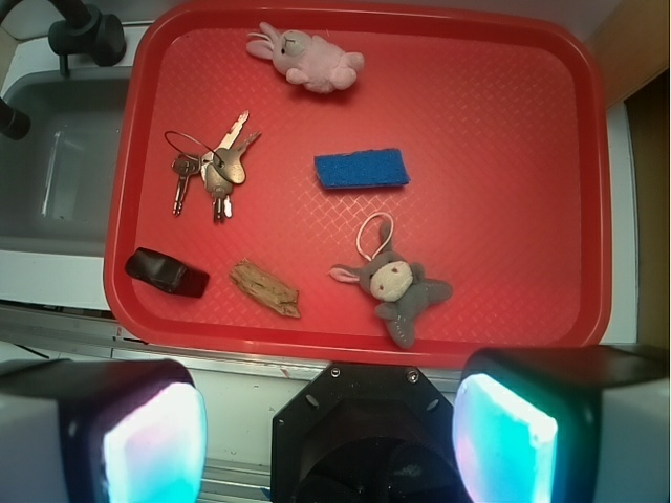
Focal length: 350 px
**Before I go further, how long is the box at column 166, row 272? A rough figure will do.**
Around 6 centimetres, longest side.

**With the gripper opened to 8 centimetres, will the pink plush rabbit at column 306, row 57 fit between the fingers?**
yes

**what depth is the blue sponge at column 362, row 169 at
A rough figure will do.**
Looks like 27 centimetres.

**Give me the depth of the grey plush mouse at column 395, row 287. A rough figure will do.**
About 24 centimetres.

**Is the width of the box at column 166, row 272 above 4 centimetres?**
no

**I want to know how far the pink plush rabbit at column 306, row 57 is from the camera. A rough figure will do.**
It's about 27 centimetres away.

